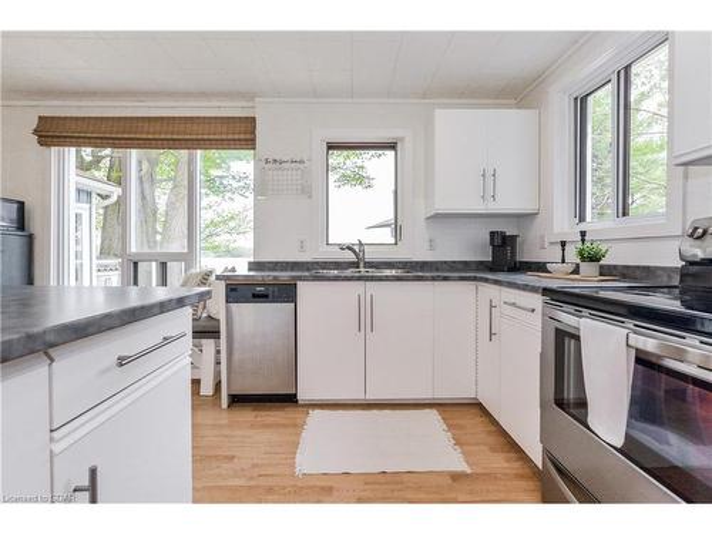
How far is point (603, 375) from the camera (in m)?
1.260
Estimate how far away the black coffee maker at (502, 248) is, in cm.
322.9
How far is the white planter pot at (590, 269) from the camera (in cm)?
215.8
